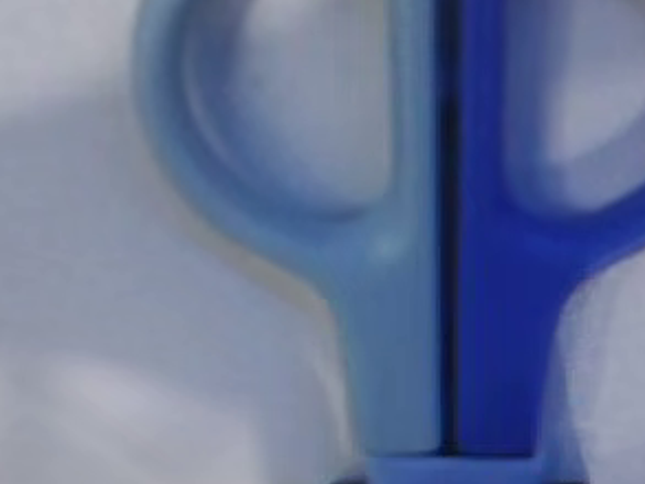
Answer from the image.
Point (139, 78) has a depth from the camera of 0.097 m.
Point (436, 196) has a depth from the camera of 0.094 m.
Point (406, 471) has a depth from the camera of 0.102 m.
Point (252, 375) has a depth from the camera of 0.113 m.
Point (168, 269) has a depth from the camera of 0.109 m.
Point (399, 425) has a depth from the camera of 0.101 m.
